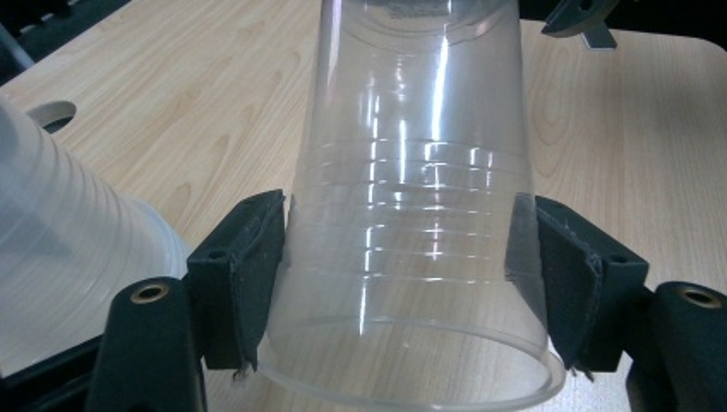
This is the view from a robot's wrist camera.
What's the depth of the point at (38, 71) in this frame?
A: 0.131 meters
B: 0.079 meters
C: 0.359 meters
D: 0.217 meters
C
Determine whether the point at (67, 52) is positioned at a distance of less than 0.9 meters from the camera.
A: Yes
B: No
A
Measured from the camera, is the point at (211, 76) farther than the point at (83, 354)?
A: No
B: Yes
B
hey which is further back, the point at (227, 107) or the point at (254, 40)
A: the point at (254, 40)
B: the point at (227, 107)
A
camera to the point at (402, 230) distance pls
A: 0.074 meters
B: 0.036 meters
A
